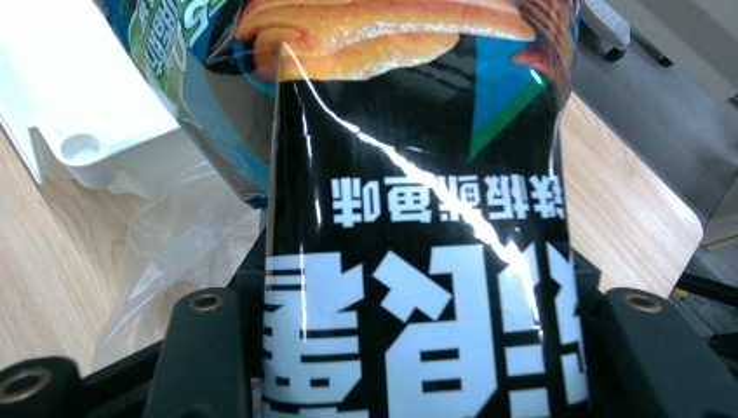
Please tell me the depth of point (721,241) as seen from the camera. Give it in centimeters.
125.3
what depth is point (510,63) at
Give it in centimeters.
6.5
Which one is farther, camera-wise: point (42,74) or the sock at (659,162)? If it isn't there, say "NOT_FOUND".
NOT_FOUND
